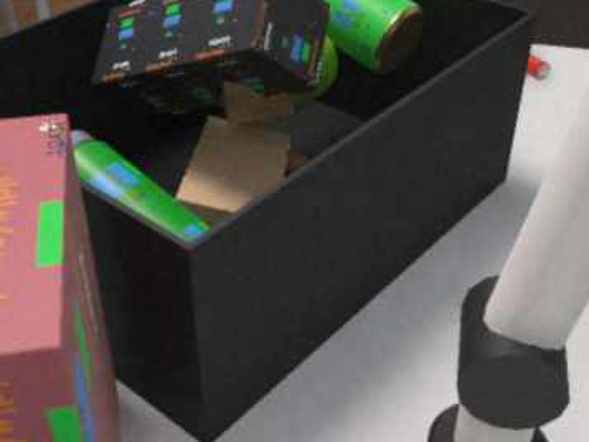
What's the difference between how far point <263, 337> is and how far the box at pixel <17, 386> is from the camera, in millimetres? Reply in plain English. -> Compared with the box at pixel <17, 386>, point <263, 337> is farther from the lens by 229mm.
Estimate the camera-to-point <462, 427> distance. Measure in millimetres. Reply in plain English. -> The camera sees point <462, 427> at a depth of 497mm.
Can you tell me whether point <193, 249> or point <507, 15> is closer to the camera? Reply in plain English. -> Of point <193, 249> and point <507, 15>, the camera is closer to point <193, 249>.
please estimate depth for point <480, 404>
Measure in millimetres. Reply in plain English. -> Point <480, 404> is at a depth of 452mm.
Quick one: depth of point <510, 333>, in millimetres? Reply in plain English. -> The distance from the camera to point <510, 333> is 433mm.
